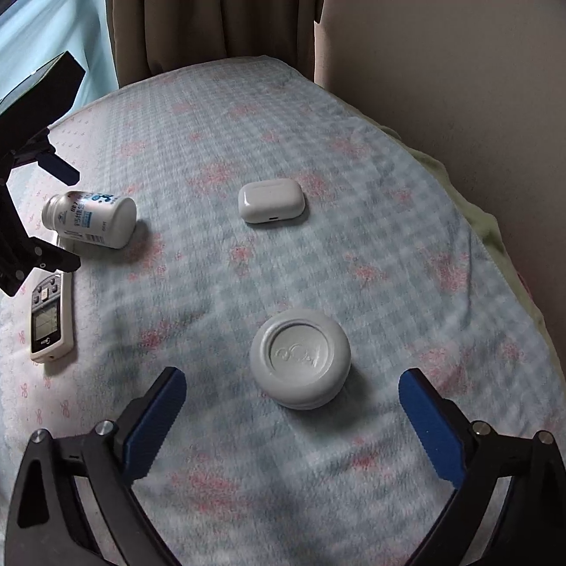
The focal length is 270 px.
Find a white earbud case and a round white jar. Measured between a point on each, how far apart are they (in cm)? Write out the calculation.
White earbud case: pixel (271, 202), depth ≈ 22.2 cm
Round white jar: pixel (301, 357), depth ≈ 14.4 cm
Difference in the image plane ≈ 11.6 cm
Depth difference = 22.2 - 14.4 = 7.8 cm
Total distance = sqrt(difference in the image plane^2 + depth difference^2) = sqrt(11.6^2 + 7.8^2) = 14.0 cm
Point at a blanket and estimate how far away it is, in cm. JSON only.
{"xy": [420, 261], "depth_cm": 21.8}
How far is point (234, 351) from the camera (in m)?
0.177
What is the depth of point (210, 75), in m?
0.419
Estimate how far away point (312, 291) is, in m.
0.201
